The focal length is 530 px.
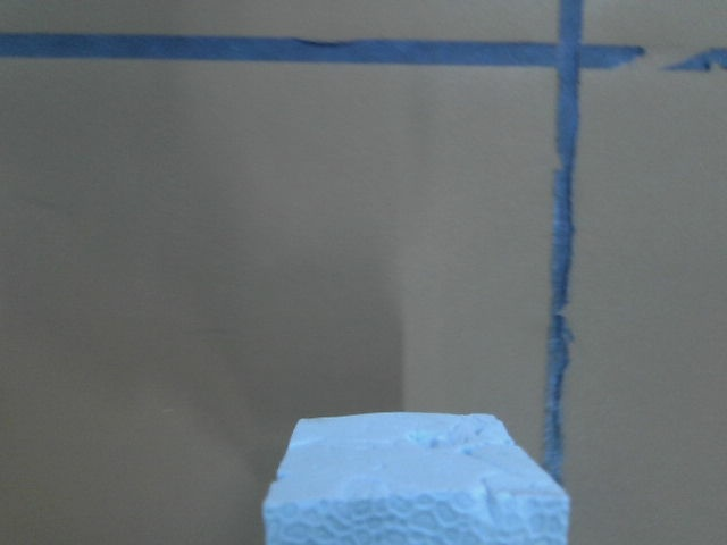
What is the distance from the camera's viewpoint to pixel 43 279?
0.216 meters

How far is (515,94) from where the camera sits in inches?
8.53

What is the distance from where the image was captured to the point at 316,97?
0.215 meters

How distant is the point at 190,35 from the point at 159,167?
0.055 meters

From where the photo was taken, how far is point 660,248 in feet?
0.722

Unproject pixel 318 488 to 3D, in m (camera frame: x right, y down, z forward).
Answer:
(-0.011, 0.053, 0.131)

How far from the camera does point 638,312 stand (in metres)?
0.221

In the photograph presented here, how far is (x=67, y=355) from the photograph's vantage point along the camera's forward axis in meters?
0.218

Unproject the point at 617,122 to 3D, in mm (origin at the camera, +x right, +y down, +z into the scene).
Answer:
(105, -63, 218)

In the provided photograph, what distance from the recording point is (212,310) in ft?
0.714

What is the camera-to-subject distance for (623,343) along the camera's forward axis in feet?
0.725

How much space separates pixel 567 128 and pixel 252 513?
0.206 metres

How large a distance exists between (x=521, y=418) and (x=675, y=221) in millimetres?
104

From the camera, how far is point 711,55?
218 millimetres

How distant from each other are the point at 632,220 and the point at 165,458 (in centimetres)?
21.8

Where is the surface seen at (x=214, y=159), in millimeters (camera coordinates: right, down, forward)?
(-61, -47, 215)

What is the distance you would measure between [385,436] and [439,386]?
0.202ft

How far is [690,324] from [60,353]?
0.861 feet
